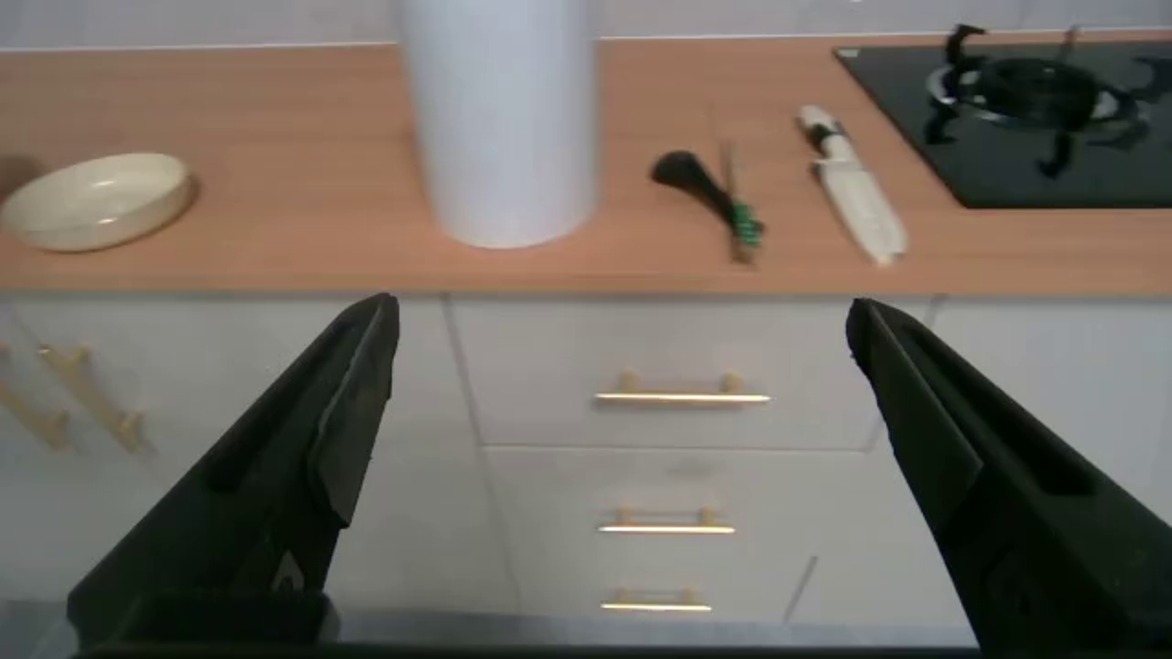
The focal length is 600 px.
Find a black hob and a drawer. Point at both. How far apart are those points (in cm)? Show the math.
Black hob: at (1035, 119), depth ≈ 58.3 cm
Drawer: at (563, 487), depth ≈ 63.5 cm
Offset across the image ≈ 59.7 cm
Depth offset = 63.5 − 58.3 = 5.2 cm
Straight-line distance = √(offset across the image² + depth offset²) = √(59.7² + 5.2²) = 59.9 cm
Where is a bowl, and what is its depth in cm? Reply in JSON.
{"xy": [96, 204], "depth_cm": 51.6}
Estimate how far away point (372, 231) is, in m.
0.483
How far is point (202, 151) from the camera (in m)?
0.597
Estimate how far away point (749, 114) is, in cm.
61.4
